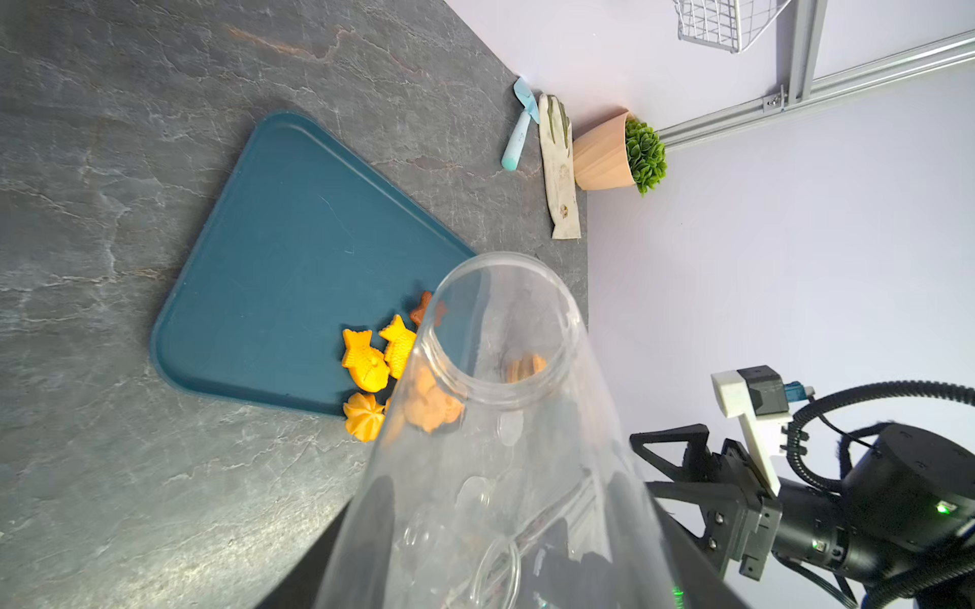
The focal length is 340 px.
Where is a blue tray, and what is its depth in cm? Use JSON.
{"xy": [274, 252], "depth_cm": 27.5}
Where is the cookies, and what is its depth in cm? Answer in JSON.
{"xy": [370, 358], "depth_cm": 32.2}
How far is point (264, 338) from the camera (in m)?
0.267
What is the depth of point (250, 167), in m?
0.263
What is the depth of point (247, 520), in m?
0.255
